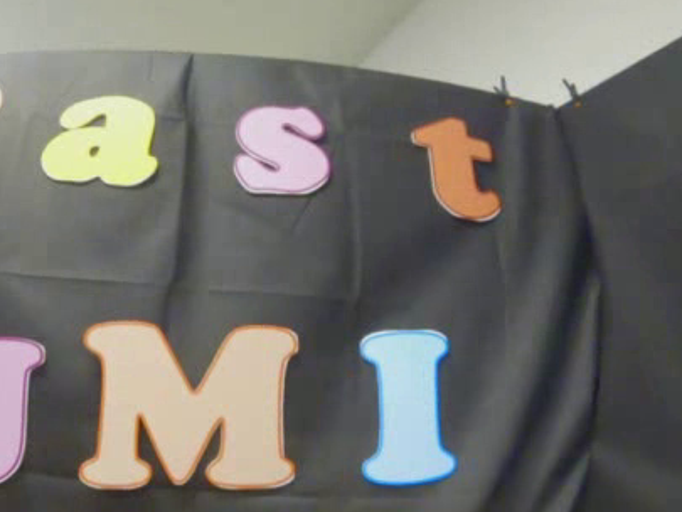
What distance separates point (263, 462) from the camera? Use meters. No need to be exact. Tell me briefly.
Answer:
Point (263, 462) has a depth from the camera of 0.86 meters.
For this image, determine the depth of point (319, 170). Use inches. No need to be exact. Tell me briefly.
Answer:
The camera is separated from point (319, 170) by 45 inches.
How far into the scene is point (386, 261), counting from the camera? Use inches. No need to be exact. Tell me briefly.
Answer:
The z-distance from the camera to point (386, 261) is 42 inches.
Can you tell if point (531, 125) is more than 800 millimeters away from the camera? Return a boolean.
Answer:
true
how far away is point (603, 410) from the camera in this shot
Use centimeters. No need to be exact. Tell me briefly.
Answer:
Measured from the camera, point (603, 410) is 104 centimeters away.
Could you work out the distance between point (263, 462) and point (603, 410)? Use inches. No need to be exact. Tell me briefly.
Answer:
Measured point to point, point (263, 462) and point (603, 410) are 28 inches apart.
